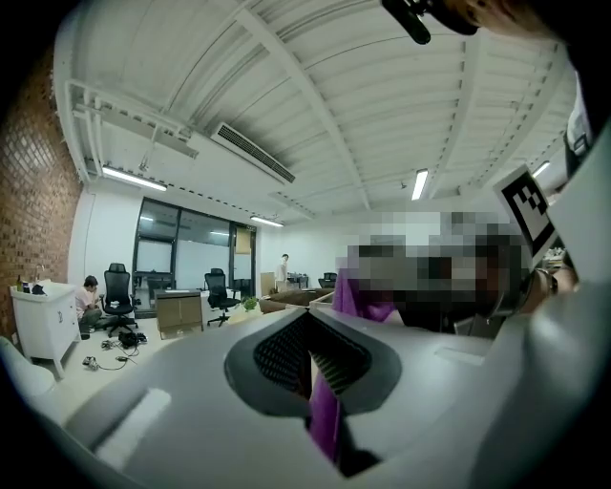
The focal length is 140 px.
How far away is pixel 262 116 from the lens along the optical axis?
1.48 metres

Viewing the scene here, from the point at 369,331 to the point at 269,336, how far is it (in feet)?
0.18

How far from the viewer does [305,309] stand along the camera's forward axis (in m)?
0.10

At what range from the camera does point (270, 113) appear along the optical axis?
144.2 centimetres

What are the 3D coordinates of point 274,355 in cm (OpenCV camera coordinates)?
(-1.8, 6.9, 6.6)

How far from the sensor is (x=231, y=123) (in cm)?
147.8

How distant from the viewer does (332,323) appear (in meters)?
0.08

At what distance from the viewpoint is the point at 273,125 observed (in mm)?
1623

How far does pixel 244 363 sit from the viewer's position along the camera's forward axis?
0.151ft

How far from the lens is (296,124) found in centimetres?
165.1

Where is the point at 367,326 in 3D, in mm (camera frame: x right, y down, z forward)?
(37, 56, 75)

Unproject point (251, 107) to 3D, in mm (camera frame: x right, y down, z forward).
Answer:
(-653, -1525, 1324)

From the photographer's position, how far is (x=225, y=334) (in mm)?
65
